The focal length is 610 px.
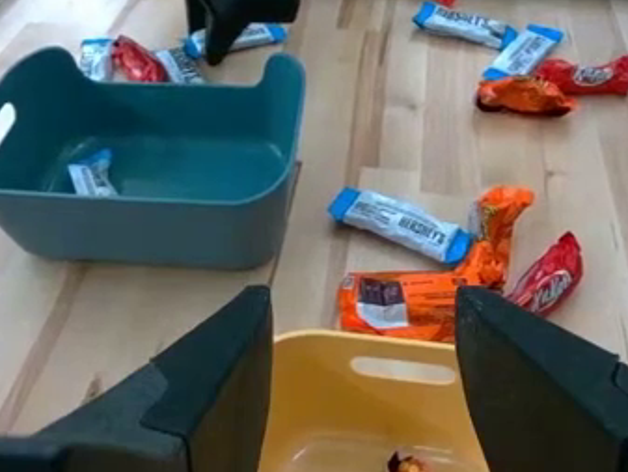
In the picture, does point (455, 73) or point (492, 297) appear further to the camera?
point (455, 73)

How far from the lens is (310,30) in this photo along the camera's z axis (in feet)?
1.843

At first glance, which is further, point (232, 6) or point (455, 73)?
point (455, 73)

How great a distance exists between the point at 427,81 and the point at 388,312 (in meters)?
0.246

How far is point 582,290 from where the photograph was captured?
37.1 centimetres

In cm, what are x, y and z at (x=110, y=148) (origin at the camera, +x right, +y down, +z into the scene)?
(-15.4, -6.6, 45.2)

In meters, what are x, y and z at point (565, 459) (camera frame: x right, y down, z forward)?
(0.029, 0.026, 0.071)

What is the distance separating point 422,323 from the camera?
34.4 cm

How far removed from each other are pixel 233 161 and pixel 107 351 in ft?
0.539

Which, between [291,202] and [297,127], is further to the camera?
[291,202]

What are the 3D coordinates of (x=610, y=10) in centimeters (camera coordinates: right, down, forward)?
(28.7, -21.9, 57.2)

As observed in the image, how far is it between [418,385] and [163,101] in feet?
0.913

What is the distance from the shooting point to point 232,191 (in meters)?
0.427

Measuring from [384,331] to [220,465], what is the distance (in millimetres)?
278

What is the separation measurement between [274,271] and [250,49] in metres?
0.252

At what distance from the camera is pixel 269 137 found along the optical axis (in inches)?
17.39

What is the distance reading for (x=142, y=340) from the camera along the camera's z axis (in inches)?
14.02

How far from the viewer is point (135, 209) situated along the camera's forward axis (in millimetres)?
327

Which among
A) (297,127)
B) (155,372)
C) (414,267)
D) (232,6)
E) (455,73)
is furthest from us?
(455,73)

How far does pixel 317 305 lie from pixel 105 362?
0.127m

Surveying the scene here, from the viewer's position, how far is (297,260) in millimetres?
391

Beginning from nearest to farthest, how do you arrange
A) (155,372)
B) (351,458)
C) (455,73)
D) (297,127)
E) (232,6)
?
(155,372), (351,458), (297,127), (232,6), (455,73)

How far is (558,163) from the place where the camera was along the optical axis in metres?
0.442
